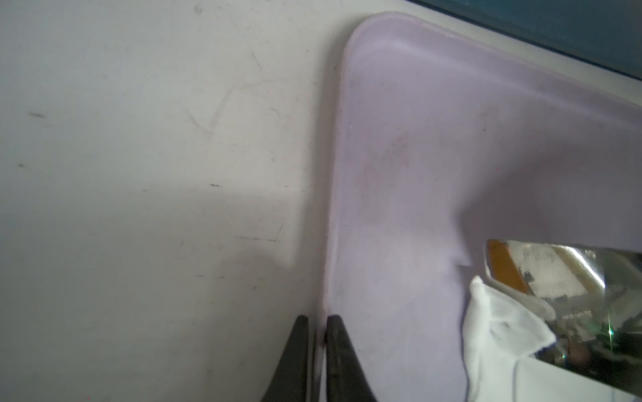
At what distance from the camera does the point at [414, 206] appear?
Options: 21 centimeters | 6 centimeters | 40 centimeters | 11 centimeters
Answer: 11 centimeters
When you look at this picture and think about how far things are from the camera, which would you say is nearer, the point at [153, 190] or the point at [454, 59]?
Options: the point at [153, 190] | the point at [454, 59]
Answer: the point at [153, 190]
Where along the depth axis is the point at [422, 271], counting from the camera?
Options: 4 centimeters | 6 centimeters | 19 centimeters | 11 centimeters
Answer: 11 centimeters
Depth check: is the point at [452, 338] in front of the point at [70, 140] from the camera's point of view?
Options: No | Yes
Answer: No
Estimate how far from the lens the point at [360, 103] is.
Options: 50 centimeters | 23 centimeters | 11 centimeters
Answer: 11 centimeters
